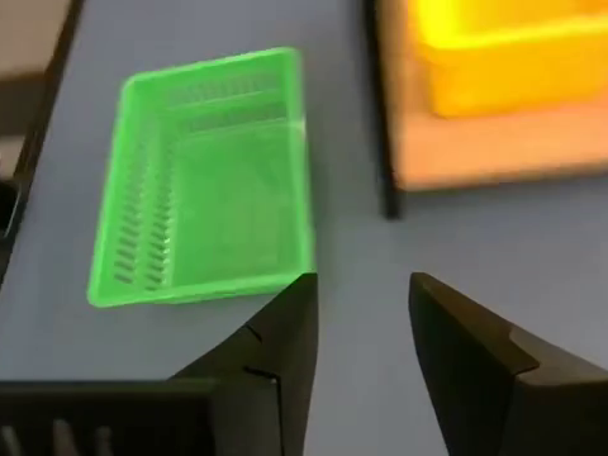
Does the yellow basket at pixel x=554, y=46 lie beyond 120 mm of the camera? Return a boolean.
true
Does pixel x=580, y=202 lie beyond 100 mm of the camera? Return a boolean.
true
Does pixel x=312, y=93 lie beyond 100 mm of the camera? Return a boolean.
true
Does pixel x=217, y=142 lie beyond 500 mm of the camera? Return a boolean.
false
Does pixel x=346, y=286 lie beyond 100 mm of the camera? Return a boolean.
true
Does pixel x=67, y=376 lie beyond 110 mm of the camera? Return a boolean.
true
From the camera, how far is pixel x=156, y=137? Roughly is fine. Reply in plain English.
Maybe 296 mm.
